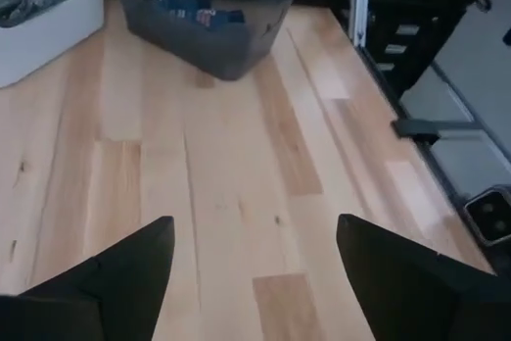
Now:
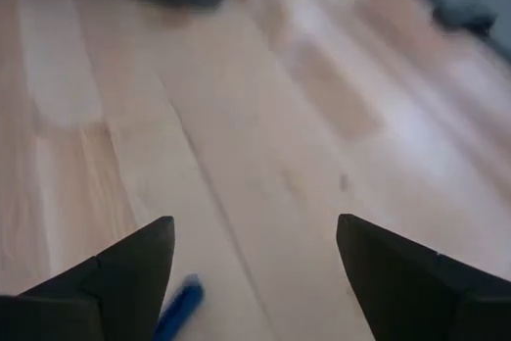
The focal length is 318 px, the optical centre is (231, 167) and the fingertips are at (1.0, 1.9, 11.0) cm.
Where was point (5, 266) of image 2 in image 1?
[60, 218]
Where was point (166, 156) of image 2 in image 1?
[171, 174]
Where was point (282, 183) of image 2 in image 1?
[237, 210]
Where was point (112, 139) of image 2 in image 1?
[141, 154]
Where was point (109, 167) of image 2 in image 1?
[134, 171]
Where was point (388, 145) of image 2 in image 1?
[319, 206]
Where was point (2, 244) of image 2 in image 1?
[61, 204]
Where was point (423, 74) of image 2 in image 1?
[366, 164]
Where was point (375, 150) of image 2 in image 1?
[310, 206]
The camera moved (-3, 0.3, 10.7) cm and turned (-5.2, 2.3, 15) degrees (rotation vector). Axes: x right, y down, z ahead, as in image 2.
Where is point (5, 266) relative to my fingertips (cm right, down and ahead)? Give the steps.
Same point in image 1: (60, 218)
Lens distortion: small
Corrected for the turn = (60, 218) rotated by (5.2, -2.3, -15) degrees = (62, 234)
Parallax in x = 62 − 5 = 57 px
Pixels from centre = 62 − 231 = -169 px
Depth = (focal length × move right − pixels from centre × move ahead) / parallax = (318 × (-3) − (-169) × 10.7) / 57 = (-954 − (-1808.3)) / 57 = 854.3 / 57 = 15.0 cm
Right of the camera = (x − centre x) × depth / focal length = (5 − 231) × 15.0 / 318 = -10.7 cm
Down from the camera = (y − centre y) × depth / focal length = (266 − 167) × 15.0 / 318 = 4.7 cm
Offset = (right, down, depth) − fingertips = (-10.7, 4.7, 15.0) − (1.0, 1.9, 11.0) = (-11.7, 2.8, 4.0) cm
Would closing now pinch that exact spot? no
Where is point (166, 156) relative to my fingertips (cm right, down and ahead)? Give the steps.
Same point in image 1: (171, 174)
Lens distortion: small
Corrected for the turn = (171, 174) rotated by (5.2, -2.3, -15) degrees = (158, 162)
Parallax in x = 158 − 166 = -8 px, too small to triangulate
Depth by eye ≈ 20.0 cm
Right of the camera = (x − centre x) × depth / focal length = (166 − 231) × 20.0 / 318 = -4.1 cm
Down from the camera = (y − centre y) × depth / focal length = (156 − 167) × 20.0 / 318 = -0.7 cm
Offset = (right, down, depth) − fingertips = (-4.1, -0.7, 20.0) − (1.0, 1.9, 11.0) = (-5.1, -2.6, 9.0) cm
Would closing now pinch that exact spot? no
